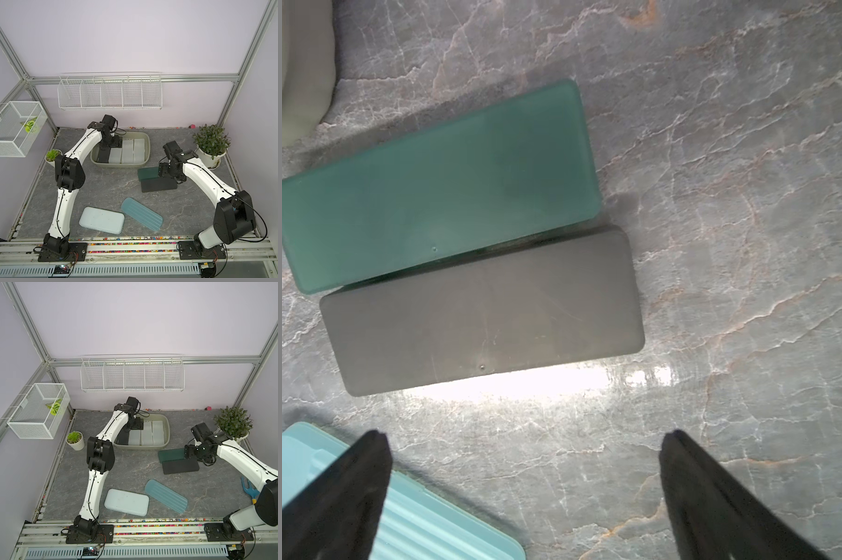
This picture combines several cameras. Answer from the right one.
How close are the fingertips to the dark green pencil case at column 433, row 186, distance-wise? About 13.2 cm
